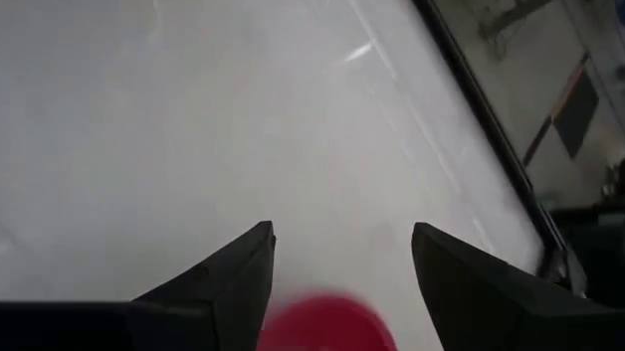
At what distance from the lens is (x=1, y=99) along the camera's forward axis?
6.61 inches

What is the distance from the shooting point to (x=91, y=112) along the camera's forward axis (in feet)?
0.61

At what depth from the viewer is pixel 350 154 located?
0.934ft

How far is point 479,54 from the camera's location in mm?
2208

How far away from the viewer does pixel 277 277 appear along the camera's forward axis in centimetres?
22.3

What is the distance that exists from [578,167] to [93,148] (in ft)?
11.21

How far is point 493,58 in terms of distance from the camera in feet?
7.55

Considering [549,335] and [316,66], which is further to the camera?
[316,66]

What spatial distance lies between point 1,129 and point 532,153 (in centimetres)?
276.3

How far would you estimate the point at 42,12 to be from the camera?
0.19 m

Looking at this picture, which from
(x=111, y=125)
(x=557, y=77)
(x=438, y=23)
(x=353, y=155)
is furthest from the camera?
(x=557, y=77)

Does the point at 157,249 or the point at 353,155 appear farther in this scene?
the point at 353,155

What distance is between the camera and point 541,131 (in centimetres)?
244.6

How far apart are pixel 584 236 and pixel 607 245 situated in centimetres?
16.0

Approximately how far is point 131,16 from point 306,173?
0.16 metres

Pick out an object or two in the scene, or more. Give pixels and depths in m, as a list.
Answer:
- magenta-pink bowl (327, 324): 0.233 m

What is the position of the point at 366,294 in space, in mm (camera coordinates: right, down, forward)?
(43, 95, 257)

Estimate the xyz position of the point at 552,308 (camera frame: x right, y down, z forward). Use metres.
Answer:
(0.041, 0.023, 0.054)
